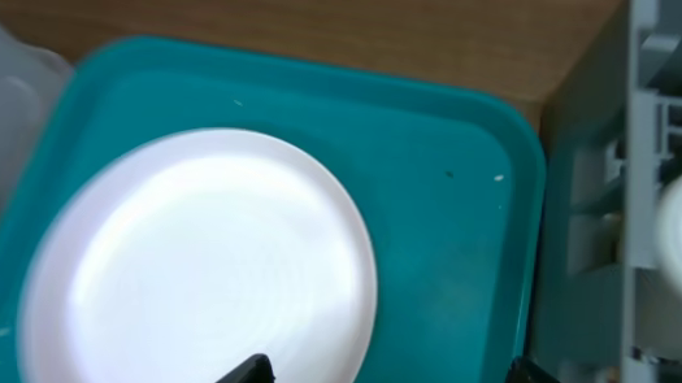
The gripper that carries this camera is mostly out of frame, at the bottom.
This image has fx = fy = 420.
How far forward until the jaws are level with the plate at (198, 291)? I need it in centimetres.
Approx. 13.7 centimetres.
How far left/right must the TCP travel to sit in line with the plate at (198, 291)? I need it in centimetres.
Should be 11.3 centimetres left.
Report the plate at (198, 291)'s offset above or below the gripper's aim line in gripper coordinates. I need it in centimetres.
Shift 6.9 centimetres down.
